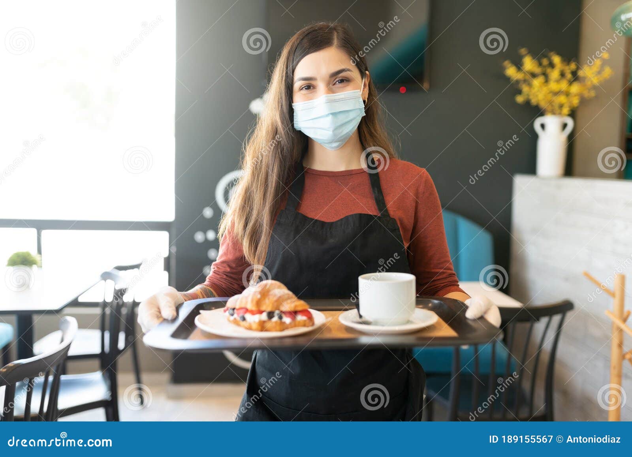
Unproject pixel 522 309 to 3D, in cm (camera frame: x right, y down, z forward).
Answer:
(73, 28, 195)

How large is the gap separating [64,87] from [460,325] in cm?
350

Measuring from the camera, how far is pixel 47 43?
143 inches

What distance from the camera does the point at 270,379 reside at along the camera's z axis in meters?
1.36

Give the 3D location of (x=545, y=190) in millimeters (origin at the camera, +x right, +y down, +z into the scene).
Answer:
(1319, -220, 3176)

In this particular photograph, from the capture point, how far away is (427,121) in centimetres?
353

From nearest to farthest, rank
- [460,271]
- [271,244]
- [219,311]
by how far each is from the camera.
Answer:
1. [219,311]
2. [271,244]
3. [460,271]

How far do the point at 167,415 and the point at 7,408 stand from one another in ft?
5.89

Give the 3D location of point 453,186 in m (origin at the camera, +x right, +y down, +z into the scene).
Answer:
(0.89, -0.27, 3.58)

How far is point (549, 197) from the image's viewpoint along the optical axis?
3098 millimetres

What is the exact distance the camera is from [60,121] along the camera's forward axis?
3691 millimetres

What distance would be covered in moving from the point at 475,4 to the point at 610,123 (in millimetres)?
1147

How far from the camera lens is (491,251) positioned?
343cm

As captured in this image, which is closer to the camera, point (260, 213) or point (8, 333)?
point (260, 213)

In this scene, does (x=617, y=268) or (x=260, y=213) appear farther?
(x=617, y=268)

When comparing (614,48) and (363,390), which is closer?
(363,390)

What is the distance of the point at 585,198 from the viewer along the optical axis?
2.70 metres

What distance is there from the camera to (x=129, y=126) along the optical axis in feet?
12.2

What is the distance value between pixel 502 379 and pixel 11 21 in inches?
143

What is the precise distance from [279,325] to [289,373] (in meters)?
0.38

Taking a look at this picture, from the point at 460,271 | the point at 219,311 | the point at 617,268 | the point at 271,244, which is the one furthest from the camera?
the point at 460,271

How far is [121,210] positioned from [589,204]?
2875mm

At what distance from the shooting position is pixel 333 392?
51.0 inches
